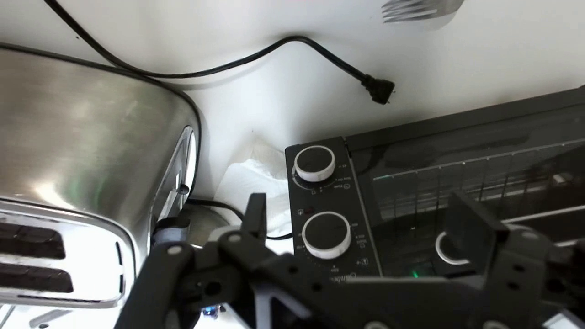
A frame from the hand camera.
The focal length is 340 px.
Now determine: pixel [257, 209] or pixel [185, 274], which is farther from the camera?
pixel [257, 209]
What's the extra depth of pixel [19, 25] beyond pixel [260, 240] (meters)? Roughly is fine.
about 0.20 m
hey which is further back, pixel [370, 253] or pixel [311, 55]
pixel [311, 55]
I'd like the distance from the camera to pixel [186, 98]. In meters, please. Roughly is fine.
about 0.36 m
